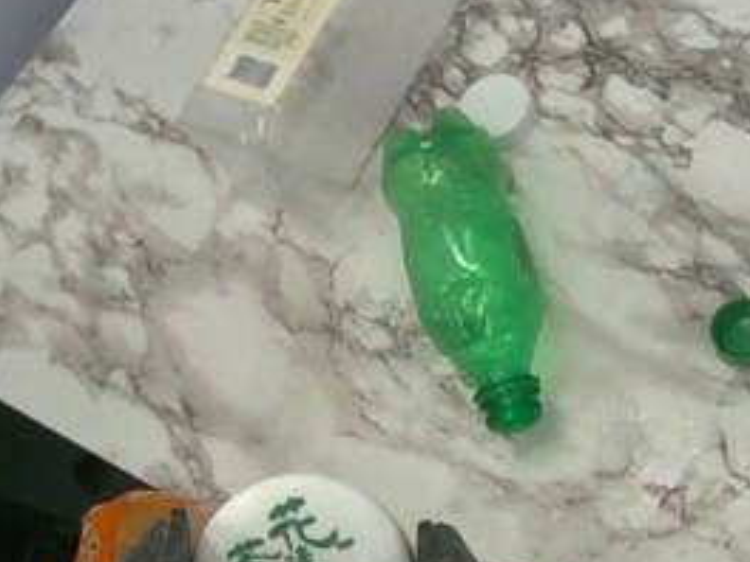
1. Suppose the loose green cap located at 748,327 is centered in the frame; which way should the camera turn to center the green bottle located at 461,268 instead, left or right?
Left
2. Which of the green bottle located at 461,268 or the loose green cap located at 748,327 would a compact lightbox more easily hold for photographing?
The loose green cap
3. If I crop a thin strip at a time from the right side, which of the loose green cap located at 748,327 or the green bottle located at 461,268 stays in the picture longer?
The green bottle
